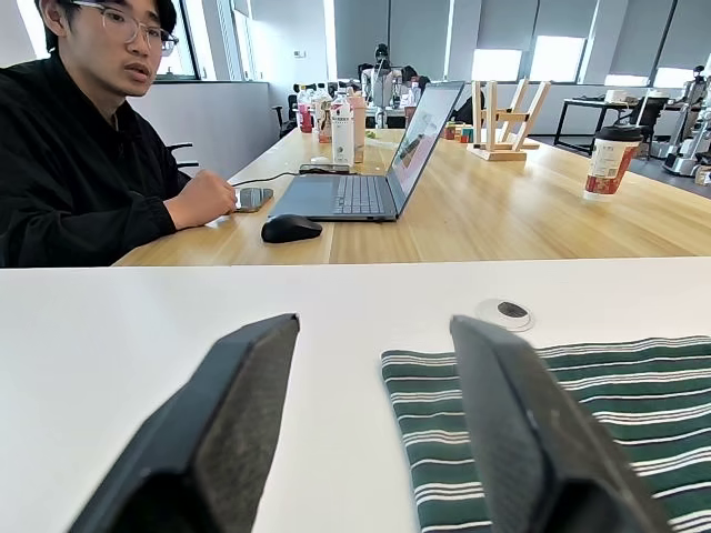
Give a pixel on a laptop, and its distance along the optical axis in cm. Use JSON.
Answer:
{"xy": [373, 181], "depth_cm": 77.4}

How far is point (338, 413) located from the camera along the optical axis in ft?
0.78

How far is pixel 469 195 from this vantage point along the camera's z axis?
2.345ft

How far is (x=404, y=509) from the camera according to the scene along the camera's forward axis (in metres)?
0.19

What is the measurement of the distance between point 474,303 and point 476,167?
0.71 metres

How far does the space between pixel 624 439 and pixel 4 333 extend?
51.3 cm

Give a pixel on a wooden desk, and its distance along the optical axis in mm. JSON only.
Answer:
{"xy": [533, 218], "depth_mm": 607}

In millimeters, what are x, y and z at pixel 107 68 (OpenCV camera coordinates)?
(-447, -386, 582)

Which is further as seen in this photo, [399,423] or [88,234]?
[88,234]

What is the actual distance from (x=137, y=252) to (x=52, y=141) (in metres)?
0.27

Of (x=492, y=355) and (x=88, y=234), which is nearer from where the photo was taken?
(x=492, y=355)

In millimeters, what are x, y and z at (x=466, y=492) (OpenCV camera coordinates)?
(59, 117, 195)

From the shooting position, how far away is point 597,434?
56mm

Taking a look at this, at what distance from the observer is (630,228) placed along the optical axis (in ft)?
1.87

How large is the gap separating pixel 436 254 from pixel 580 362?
0.777ft

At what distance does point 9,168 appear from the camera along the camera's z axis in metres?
0.48

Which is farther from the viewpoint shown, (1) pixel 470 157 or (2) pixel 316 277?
(1) pixel 470 157

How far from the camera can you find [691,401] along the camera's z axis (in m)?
0.25

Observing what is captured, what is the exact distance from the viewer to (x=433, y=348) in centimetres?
29.3
